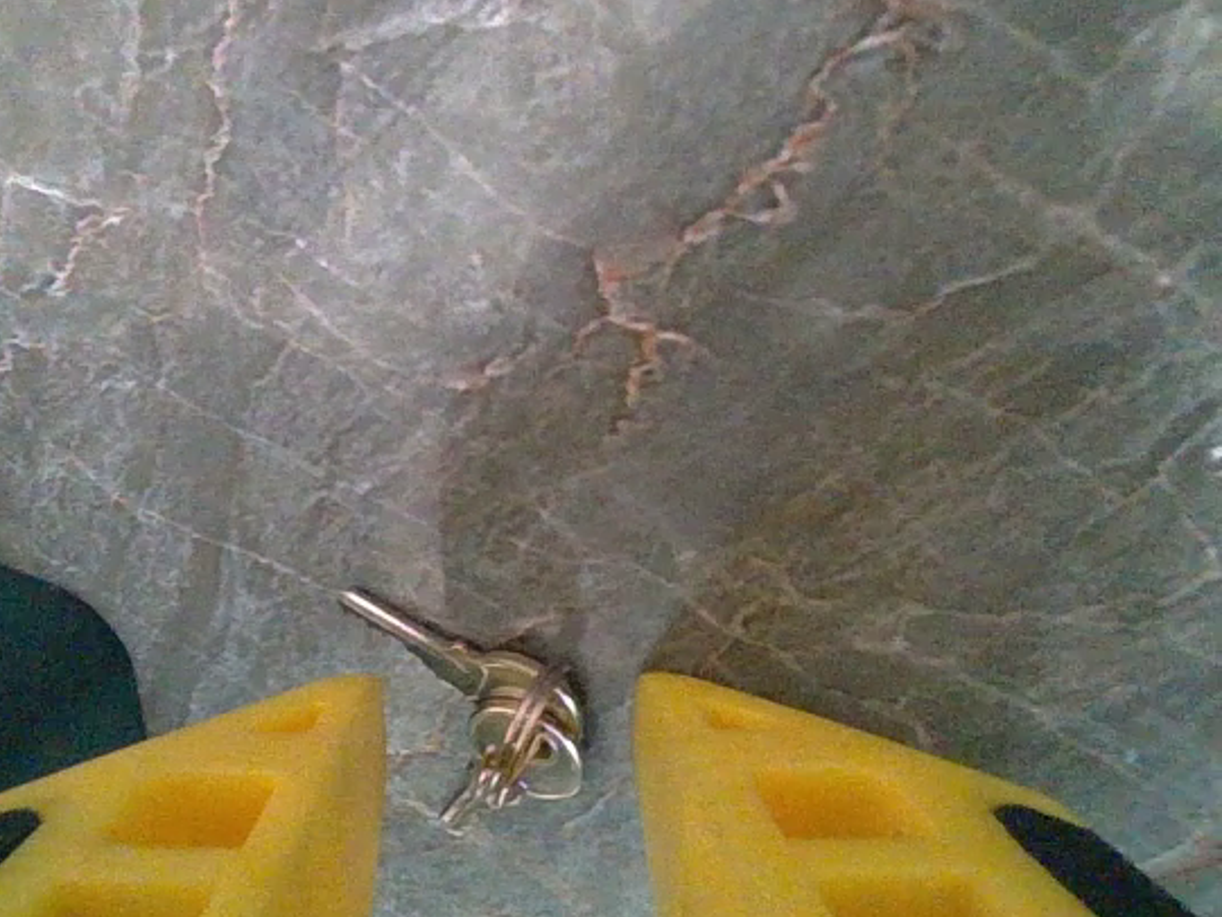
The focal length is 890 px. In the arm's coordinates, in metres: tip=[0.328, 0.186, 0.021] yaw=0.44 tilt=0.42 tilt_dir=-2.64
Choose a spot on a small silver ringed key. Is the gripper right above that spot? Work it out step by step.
Small silver ringed key: at (461, 669)
Where the gripper would land: (513, 710)
Offset right in the image: about -0.007 m
Offset up in the image: about 0.001 m
Image right, in the arm's axes = (cos(yaw), sin(yaw)) = (cos(0.44), sin(0.44)) = (0.905, 0.426)
Image up, in the arm's axes = (-sin(yaw), cos(yaw)) = (-0.426, 0.905)
Move = offset right * image right + offset up * image up = -0.007 * (0.905, 0.426) + 0.001 * (-0.426, 0.905) = (-0.007, -0.002) m
New position = tip + move = (0.328, 0.186) + (-0.007, -0.002) = (0.321, 0.184) m
Length of the move = sqrt((-0.007)^2 + (-0.002)^2) = 0.007 m
Lined up (within 0.02 m)? 0.007 < 0.02, so yes
